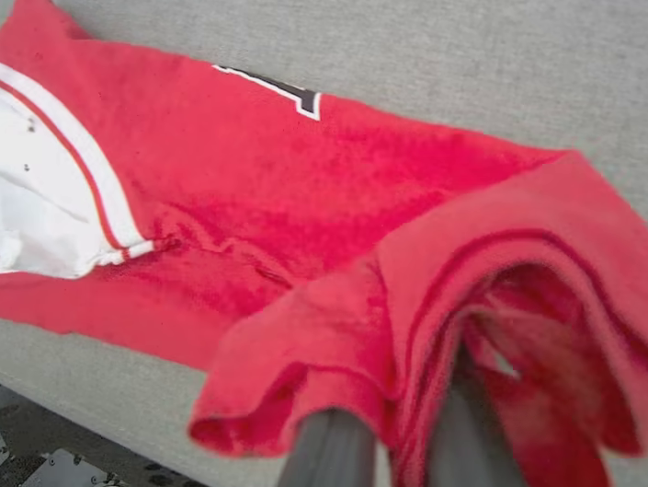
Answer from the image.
is the garment located at <248, 196> behind point <157, 34> depth-wise
True or false? false
Compare point <304, 343> with point <210, 202>: which one is closer to the camera? point <304, 343>
How far off is point <106, 19> from whoever took this picture? 28.2 centimeters
I'd like to know the distance between the garment located at <248, 196> and point <160, 220>. 4.4 centimeters
Is point <200, 74> less than 10 centimeters from the camera? True or false? false
Point <51, 388> is how far from the camera? 27.4 centimeters
